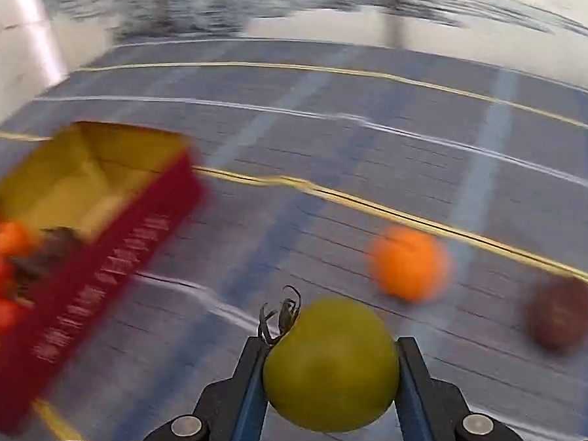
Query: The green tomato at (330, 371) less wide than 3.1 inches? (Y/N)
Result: Y
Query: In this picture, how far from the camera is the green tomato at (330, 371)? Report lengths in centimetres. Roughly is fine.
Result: Approximately 10 centimetres
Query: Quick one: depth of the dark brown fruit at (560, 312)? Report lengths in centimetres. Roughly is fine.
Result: Approximately 18 centimetres
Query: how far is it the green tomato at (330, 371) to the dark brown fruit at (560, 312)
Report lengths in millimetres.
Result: Approximately 141 millimetres
